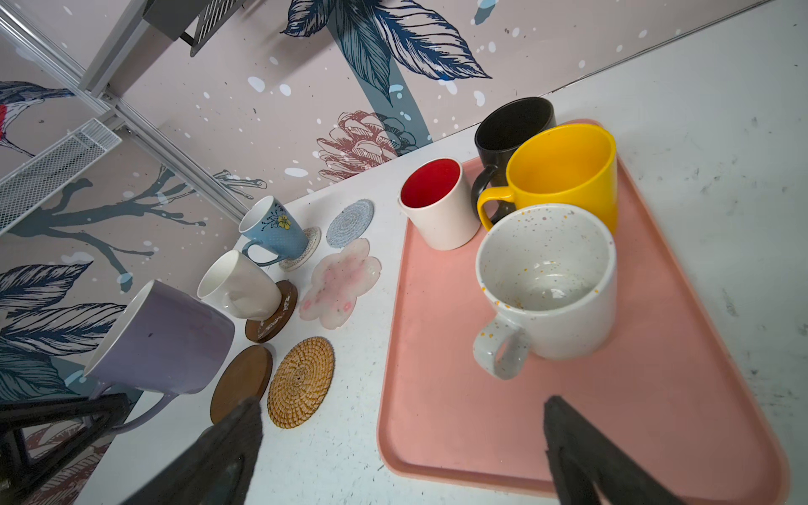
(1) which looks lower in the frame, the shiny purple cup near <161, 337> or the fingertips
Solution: In the frame, the fingertips appear lower than the shiny purple cup near <161, 337>.
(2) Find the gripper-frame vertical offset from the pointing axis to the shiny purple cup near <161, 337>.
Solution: Go 91 mm down.
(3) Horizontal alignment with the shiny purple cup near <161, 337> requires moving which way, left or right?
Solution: That's left.
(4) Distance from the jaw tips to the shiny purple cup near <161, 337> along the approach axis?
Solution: Approximately 131 mm.
